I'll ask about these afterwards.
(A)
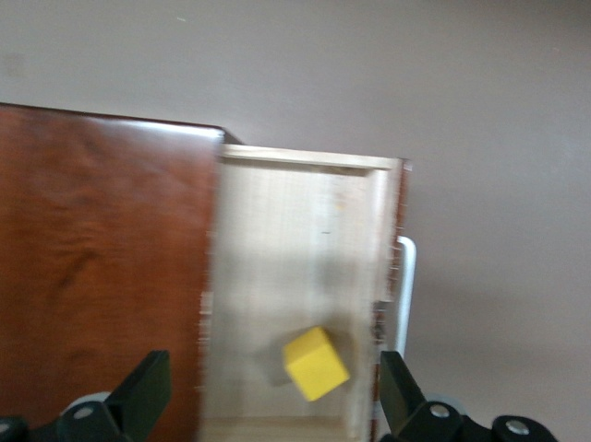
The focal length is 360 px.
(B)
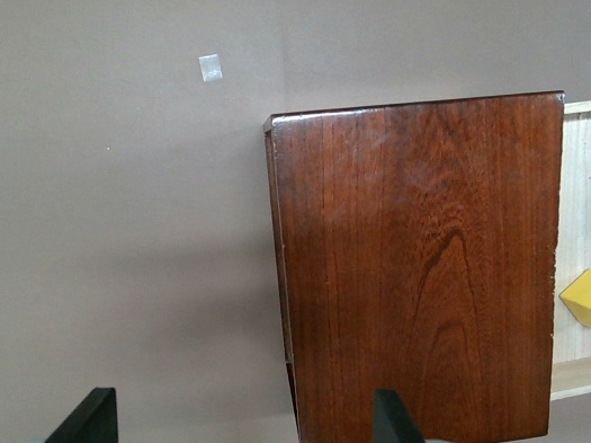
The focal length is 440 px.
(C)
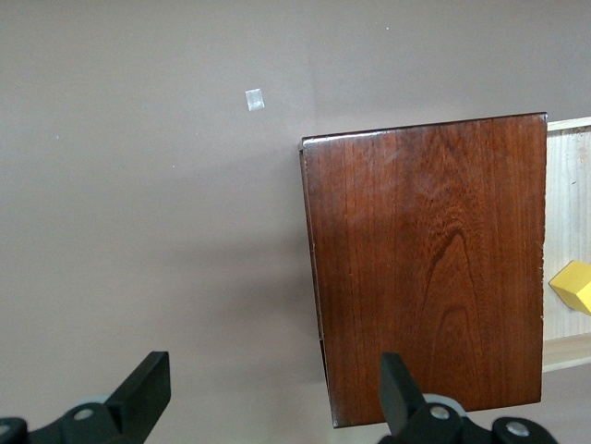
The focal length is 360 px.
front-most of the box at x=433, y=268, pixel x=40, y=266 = The box at x=433, y=268.
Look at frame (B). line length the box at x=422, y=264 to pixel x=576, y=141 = 10.1 inches.
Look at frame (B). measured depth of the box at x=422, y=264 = 15.8 inches.
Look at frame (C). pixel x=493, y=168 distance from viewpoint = 14.8 inches.
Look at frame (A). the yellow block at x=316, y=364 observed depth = 14.7 inches.
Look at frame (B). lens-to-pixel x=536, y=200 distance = 15.9 inches.
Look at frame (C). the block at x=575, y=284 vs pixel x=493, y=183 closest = Pixel x=493, y=183.
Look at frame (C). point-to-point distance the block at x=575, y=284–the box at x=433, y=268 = 9.4 inches.
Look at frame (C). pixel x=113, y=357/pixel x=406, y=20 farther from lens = Pixel x=113, y=357.
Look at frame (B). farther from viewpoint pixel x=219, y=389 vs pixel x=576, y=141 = Pixel x=219, y=389.
